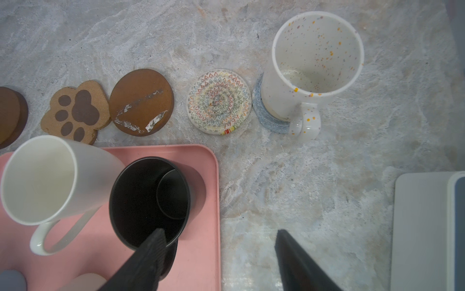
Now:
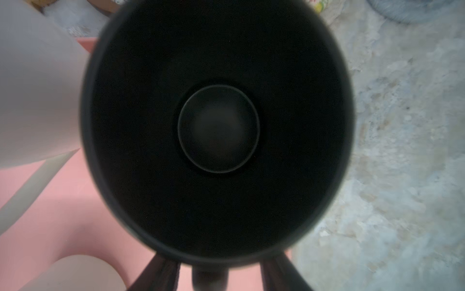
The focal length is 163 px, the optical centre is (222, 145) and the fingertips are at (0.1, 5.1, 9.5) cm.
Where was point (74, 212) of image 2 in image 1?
[92, 244]
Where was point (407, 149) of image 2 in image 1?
[296, 205]
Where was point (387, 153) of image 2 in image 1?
[283, 207]
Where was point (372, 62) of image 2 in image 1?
[267, 154]
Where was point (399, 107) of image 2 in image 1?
[287, 179]
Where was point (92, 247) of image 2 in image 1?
[97, 268]
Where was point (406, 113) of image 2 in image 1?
[291, 183]
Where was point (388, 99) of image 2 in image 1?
[279, 174]
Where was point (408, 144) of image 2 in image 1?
[296, 202]
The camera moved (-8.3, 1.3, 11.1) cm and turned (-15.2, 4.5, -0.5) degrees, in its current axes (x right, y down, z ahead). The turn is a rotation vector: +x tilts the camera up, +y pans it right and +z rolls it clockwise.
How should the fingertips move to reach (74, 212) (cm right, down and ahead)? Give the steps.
In image 1: (92, 244)
Lens distortion: small, but non-square pixels can throw off triangulation
Estimated depth ≈ 15.5 cm
Right of the camera ≈ -14.0 cm
Down from the camera ≈ 5.9 cm
Offset = (right, down, depth) - fingertips = (-14.0, 5.9, 15.5) - (0.1, 5.1, 9.5) = (-14.1, 0.8, 6.0) cm
Is that point where the fingertips would close? no
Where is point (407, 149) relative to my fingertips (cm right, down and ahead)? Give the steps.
In image 1: (296, 205)
Lens distortion: small
With the camera's turn undone = (296, 205) rotated by (15.2, -4.5, 0.5) degrees = (277, 159)
Disparity in x = 277 - 407 = -130 px
Pixels from centre = 277 - 222 = 55 px
Depth = (focal length * move right - pixels from centre * move ahead) / disparity = (163 * (-8.3) - 55 * 11.1) / (-130) = (-1352.9 - 610.5) / (-130) = -1963.4 / (-130) = 15.1 cm
Right of the camera = (x - centre x) * depth / focal length = (407 - 222) * 15.1 / 163 = 17.1 cm
Down from the camera = (y - centre y) * depth / focal length = (149 - 145) * 15.1 / 163 = 0.4 cm
Offset = (right, down, depth) - fingertips = (17.1, 0.4, 15.1) - (0.1, 5.1, 9.5) = (17.0, -4.7, 5.6) cm
Is that point where the fingertips would close? no
